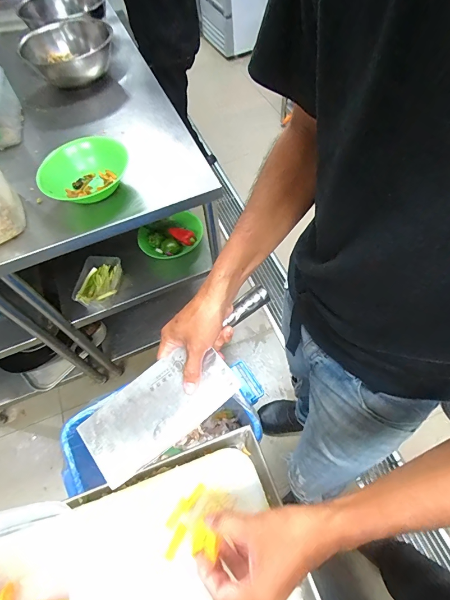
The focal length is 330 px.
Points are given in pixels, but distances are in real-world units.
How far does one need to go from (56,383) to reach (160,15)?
4.290 feet

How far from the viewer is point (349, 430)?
58.6 cm

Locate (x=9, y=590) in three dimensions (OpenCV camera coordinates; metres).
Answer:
(-0.267, 0.360, 0.412)

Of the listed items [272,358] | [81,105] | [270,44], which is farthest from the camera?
[272,358]

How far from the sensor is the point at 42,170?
742 mm

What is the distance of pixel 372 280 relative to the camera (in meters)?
0.341

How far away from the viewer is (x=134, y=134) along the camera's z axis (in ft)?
3.279

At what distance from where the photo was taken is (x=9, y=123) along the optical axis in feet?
3.056

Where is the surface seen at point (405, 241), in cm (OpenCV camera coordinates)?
(15.6, -5.1, 28.8)

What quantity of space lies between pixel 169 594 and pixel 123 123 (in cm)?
107.6

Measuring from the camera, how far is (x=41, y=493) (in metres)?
1.185

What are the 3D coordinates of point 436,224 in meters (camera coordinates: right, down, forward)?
(0.162, -0.058, 0.254)

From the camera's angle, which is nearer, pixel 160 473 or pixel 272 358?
pixel 160 473

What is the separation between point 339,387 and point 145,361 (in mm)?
1050

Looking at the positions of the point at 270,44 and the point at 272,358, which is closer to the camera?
the point at 270,44

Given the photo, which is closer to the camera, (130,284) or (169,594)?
(169,594)

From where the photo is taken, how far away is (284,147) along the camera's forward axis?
0.419 m

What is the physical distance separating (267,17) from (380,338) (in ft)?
1.147

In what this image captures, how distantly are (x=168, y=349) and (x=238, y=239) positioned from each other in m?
0.179

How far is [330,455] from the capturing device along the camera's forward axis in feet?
2.062

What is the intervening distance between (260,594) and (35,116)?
3.927 ft

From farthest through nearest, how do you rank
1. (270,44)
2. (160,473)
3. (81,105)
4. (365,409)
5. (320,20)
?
(81,105) → (365,409) → (160,473) → (270,44) → (320,20)

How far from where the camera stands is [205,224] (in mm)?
1074
